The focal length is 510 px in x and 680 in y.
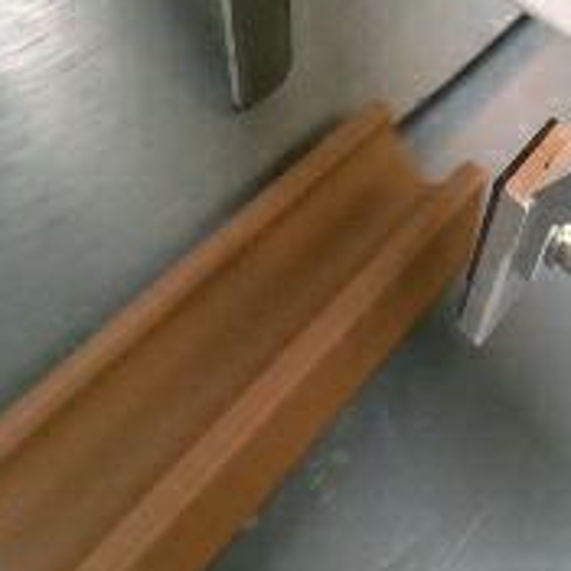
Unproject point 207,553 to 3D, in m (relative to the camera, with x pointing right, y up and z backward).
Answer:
(-0.019, -0.049, -0.125)

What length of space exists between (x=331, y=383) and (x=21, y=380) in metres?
0.08

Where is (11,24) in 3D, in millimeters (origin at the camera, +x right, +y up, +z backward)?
(-76, 55, -148)

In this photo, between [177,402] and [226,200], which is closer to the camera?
[177,402]

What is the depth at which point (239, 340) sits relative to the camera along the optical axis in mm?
145

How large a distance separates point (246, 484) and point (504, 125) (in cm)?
15.6

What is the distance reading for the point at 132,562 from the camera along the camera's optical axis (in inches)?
4.22

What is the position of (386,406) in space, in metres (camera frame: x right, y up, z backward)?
(0.030, -0.027, -0.148)

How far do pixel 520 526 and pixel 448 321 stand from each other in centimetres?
5.2

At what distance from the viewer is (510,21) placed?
0.23 m

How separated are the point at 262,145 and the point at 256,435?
0.08 meters

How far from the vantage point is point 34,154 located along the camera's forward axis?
0.15m

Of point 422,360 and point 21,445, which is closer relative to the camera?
point 21,445

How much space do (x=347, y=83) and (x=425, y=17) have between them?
4.8 centimetres

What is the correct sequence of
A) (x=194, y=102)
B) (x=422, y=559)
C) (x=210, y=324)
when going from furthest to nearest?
(x=194, y=102), (x=210, y=324), (x=422, y=559)

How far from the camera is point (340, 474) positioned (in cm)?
13.9

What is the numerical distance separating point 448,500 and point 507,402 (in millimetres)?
30

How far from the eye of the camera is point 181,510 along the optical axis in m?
0.11

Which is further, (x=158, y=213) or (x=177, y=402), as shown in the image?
(x=158, y=213)

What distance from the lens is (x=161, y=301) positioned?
0.14 meters

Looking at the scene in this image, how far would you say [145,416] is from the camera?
0.442ft

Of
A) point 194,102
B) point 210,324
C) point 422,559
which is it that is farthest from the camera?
point 194,102

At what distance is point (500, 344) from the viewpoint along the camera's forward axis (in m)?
0.15
